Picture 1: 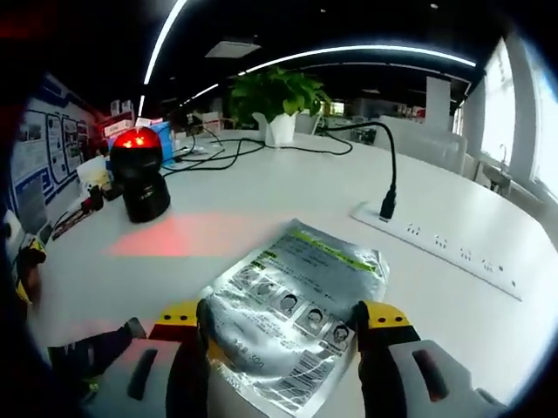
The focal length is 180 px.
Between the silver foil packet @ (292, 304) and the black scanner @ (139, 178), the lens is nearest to the silver foil packet.
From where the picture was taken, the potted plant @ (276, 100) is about 52.3 cm away.
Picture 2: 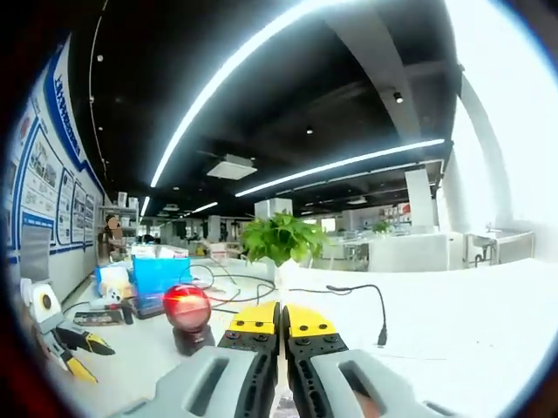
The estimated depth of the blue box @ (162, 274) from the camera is 48.7 cm.
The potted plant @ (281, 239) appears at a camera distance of 71.7 cm.
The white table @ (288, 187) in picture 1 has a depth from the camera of 30.0 cm.
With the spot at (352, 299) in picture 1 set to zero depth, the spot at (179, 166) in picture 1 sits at 33.5 cm.
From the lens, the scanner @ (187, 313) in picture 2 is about 24.9 cm away.
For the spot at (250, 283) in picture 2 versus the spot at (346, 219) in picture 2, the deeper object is the spot at (346, 219) in picture 2.
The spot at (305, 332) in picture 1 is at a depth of 10.1 cm.
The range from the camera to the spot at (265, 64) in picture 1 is 366.7 cm.
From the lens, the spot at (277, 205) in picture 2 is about 559.7 cm away.
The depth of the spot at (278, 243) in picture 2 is 71.8 cm.
